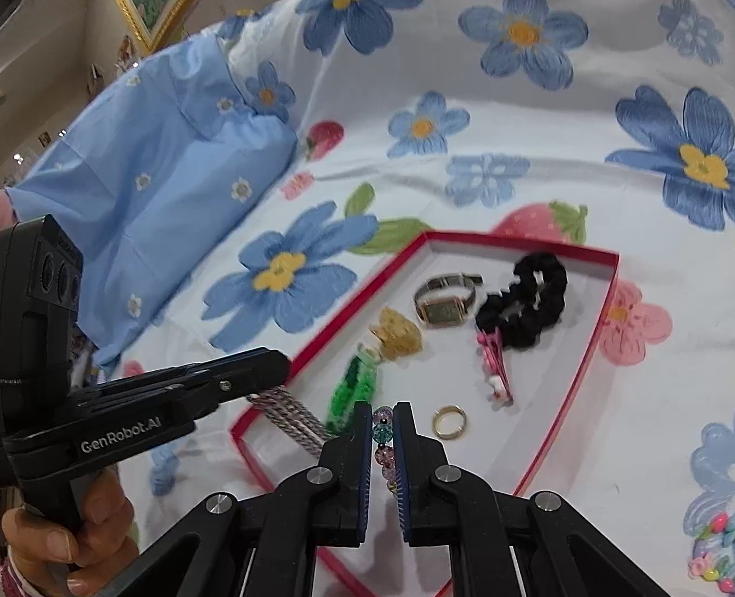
Camera distance of the point at <511, 130> in centimeters?
39 centimeters.

Depth to the point at <130, 250>, please. Report lengths in centimeters.
54 centimeters.

What's the camera's distance to the point at <379, 529> in centimeters?
16 centimeters.

